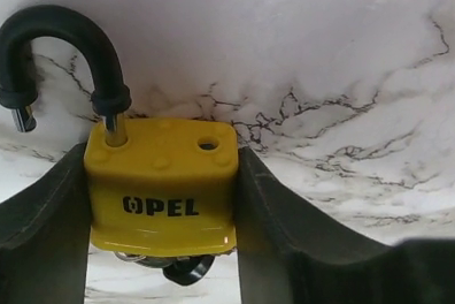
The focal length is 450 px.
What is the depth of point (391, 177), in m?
0.174
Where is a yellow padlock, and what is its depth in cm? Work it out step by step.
Location: (161, 189)
Edge pixels: (89, 188), (232, 188)
Size in pixels = 232 - 89 = 143 px
Physical size ≈ 4.0 cm
Distance from the camera = focal length · physical size / size in pixels = 450 · 4.0 / 143 = 12.6 cm
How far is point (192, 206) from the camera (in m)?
0.126
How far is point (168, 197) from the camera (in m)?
0.124
